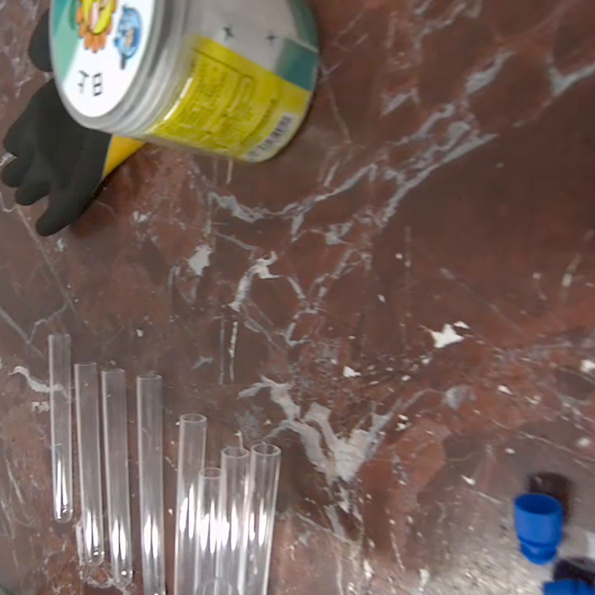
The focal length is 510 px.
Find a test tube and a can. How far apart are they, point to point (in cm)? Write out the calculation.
Test tube: at (115, 377), depth ≈ 36.3 cm
Can: at (184, 40), depth ≈ 18.1 cm
Difference across the image ≈ 15.4 cm
Depth difference = 36.3 - 18.1 = 18.2 cm
Total distance = sqrt(difference across the image^2 + depth difference^2) = sqrt(15.4^2 + 18.2^2) = 23.8 cm
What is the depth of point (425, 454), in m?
0.22
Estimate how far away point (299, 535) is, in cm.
26.5
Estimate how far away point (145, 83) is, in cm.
18.4
